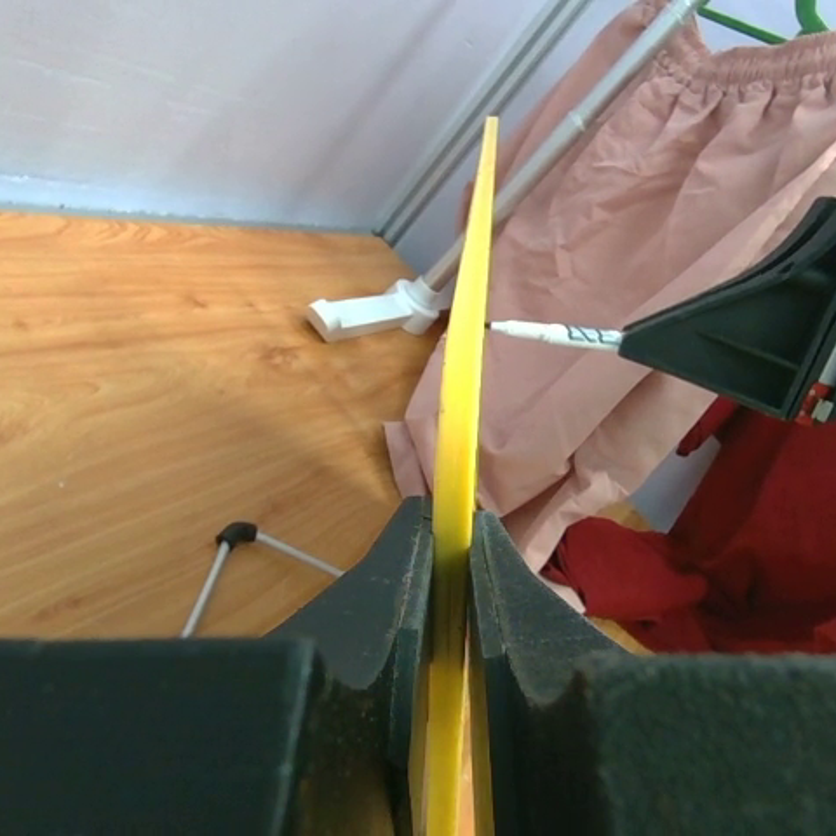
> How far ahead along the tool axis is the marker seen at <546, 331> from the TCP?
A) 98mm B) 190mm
B
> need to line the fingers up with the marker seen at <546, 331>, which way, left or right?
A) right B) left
A
